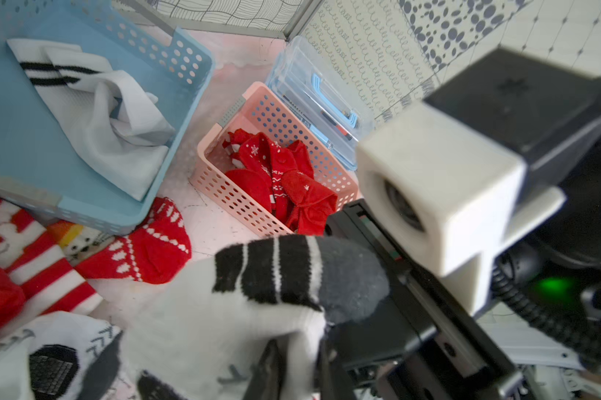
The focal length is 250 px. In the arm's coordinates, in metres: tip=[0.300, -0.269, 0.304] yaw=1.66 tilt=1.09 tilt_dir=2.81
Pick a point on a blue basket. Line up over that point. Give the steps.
Blue basket: at (189, 65)
Going straight down, the gripper lands at: (156, 351)
Offset right in the image ≈ -0.053 m (measured parallel to the ground, though from here the point appears right of the landing spot)
Offset up in the image ≈ 0.384 m
Image right, in the arm's axes = (cos(yaw), sin(yaw)) = (cos(1.66), sin(1.66)) = (-0.089, 0.996)
Image up, in the arm's axes = (-sin(yaw), cos(yaw)) = (-0.996, -0.089)
Move = offset right · image right + offset up · image up = -0.053 · (-0.089, 0.996) + 0.384 · (-0.996, -0.089) = (-0.378, -0.087) m
New position = tip + move = (0.300, -0.269) + (-0.378, -0.087) = (-0.078, -0.356) m
Distance to move = √((-0.378)² + (-0.087)²) = 0.388 m
Lined up before moving (within 0.02 m)? 0.388 ≥ 0.02, so no
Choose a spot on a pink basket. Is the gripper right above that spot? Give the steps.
Pink basket: at (235, 205)
Going straight down, the gripper lands at: (156, 351)
Offset right in the image ≈ 0.060 m
Offset up in the image ≈ 0.189 m
Image right, in the arm's axes = (cos(yaw), sin(yaw)) = (cos(1.66), sin(1.66)) = (-0.089, 0.996)
Image up, in the arm's axes = (-sin(yaw), cos(yaw)) = (-0.996, -0.089)
Move = offset right · image right + offset up · image up = 0.060 · (-0.089, 0.996) + 0.189 · (-0.996, -0.089) = (-0.194, 0.043) m
New position = tip + move = (0.300, -0.269) + (-0.194, 0.043) = (0.106, -0.226) m
Distance to move = √((-0.194)² + 0.043²) = 0.199 m
Lined up (within 0.02 m)? 0.199 ≥ 0.02, so no
